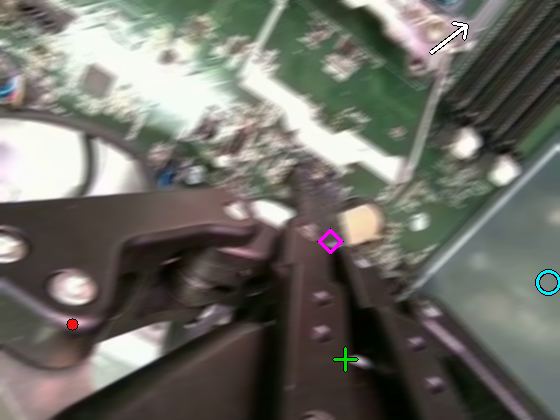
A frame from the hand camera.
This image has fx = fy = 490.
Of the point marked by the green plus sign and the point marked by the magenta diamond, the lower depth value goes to the point marked by the green plus sign.
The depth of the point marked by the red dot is 2.5 inches.
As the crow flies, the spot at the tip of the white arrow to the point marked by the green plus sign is 5.8 inches.
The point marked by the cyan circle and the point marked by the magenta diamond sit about 4.8 inches from each other.
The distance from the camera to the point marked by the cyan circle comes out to 7.9 inches.
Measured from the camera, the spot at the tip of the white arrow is 7.1 inches away.
